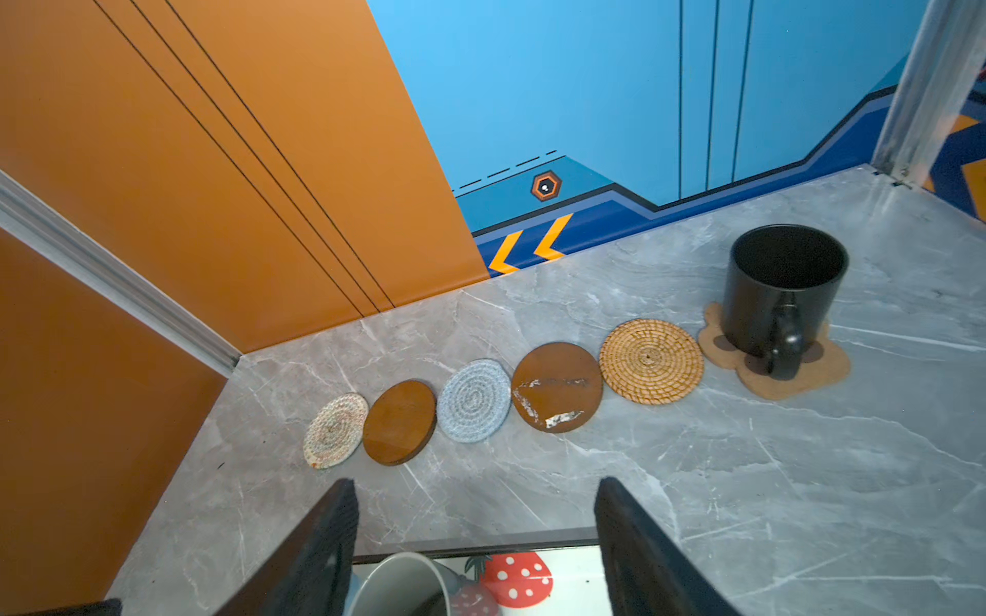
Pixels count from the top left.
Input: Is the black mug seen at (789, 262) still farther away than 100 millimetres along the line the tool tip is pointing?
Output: yes
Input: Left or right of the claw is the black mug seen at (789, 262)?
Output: right
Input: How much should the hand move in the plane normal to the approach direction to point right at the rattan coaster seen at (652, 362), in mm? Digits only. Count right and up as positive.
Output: 197, -149
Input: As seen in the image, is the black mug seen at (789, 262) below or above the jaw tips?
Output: above
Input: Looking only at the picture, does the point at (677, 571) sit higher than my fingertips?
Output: no
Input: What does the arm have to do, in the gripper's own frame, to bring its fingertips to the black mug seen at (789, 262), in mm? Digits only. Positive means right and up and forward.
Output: 306, -35, 253
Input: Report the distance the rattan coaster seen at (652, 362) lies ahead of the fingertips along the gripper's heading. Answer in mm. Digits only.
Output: 255
